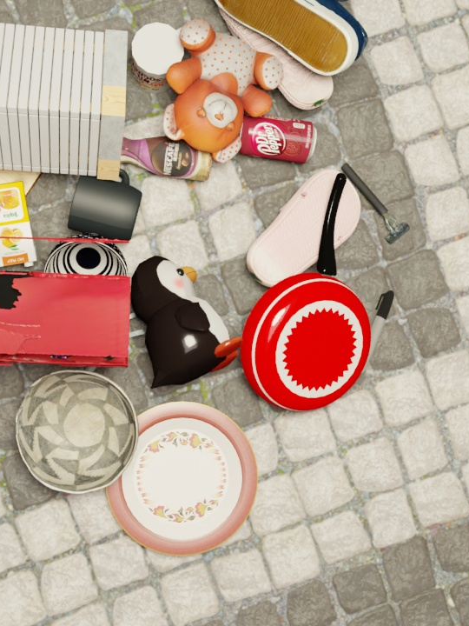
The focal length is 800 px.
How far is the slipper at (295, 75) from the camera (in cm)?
120.9
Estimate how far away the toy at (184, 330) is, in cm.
115.2
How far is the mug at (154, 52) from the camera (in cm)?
118.1
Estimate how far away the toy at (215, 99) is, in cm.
113.3
